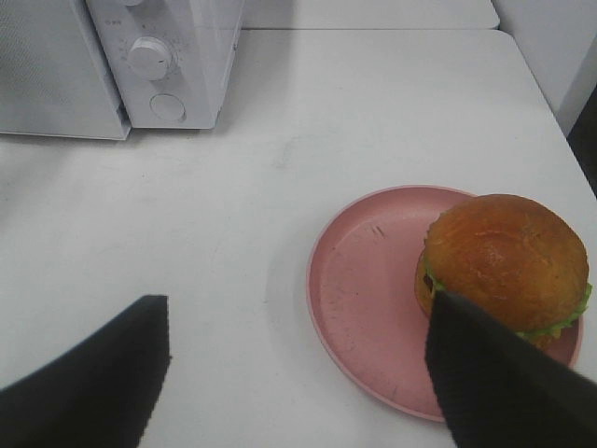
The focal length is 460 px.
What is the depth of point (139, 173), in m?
0.50
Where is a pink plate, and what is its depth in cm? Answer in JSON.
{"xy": [369, 321], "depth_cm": 37.7}
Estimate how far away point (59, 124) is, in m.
0.53
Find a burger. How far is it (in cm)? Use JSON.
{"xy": [500, 251], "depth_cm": 28.8}
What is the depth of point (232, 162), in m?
0.51
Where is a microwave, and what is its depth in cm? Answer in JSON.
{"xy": [94, 69], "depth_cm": 46.7}
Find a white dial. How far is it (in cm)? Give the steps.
Pixel: (150, 55)
Edges: (140, 77), (159, 40)
Apparent span = sqrt((159 - 140)**2 + (77 - 40)**2) = 42 px
Actual span ~ 4.0 cm
Depth = focal length * actual span / apparent span = 460 * 4.0 / 42 = 43.8 cm
